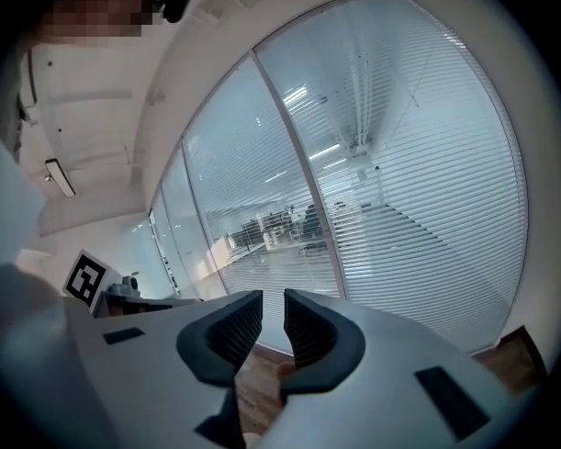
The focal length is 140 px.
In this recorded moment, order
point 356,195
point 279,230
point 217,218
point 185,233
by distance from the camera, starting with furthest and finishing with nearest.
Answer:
point 185,233 → point 217,218 → point 279,230 → point 356,195

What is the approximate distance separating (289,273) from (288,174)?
0.57 m

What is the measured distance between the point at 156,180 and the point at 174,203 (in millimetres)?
848

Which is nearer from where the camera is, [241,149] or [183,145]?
[241,149]

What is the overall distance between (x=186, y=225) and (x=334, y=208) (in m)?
1.57

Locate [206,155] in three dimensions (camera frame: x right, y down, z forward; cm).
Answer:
(-62.5, -58.6, 100.7)

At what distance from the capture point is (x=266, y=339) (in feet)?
3.74

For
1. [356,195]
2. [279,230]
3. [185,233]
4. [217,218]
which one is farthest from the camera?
[185,233]

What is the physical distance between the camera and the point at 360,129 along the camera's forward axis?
0.48 metres

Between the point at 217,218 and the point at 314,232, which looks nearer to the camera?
the point at 314,232

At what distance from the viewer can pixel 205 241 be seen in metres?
1.26

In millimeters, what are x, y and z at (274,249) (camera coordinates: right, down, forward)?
(-34, 154, 847)

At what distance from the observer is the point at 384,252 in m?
0.54

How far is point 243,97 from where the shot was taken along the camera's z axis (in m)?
0.71

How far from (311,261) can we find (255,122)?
878 mm

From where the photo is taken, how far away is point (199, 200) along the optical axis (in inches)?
46.33

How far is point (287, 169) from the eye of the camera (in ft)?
2.27

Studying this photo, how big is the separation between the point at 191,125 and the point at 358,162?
59.49 inches

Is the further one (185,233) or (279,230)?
(185,233)

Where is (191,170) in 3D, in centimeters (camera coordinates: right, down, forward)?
(-88.1, -54.2, 117.1)

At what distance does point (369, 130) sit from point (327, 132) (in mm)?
188

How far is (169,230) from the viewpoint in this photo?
1852 millimetres

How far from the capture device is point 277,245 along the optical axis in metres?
0.83
